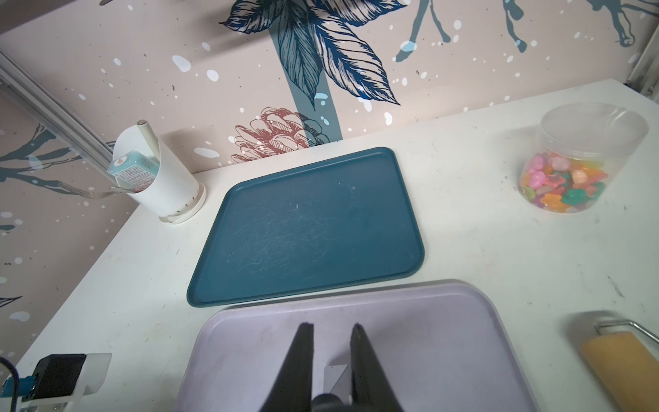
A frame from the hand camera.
how long the bare dark blue tray is?
38.4 centimeters
What depth does the camera see the bare dark blue tray at?
40.2 centimeters
i need the depth for the shiny metal cutter
6.6 centimeters
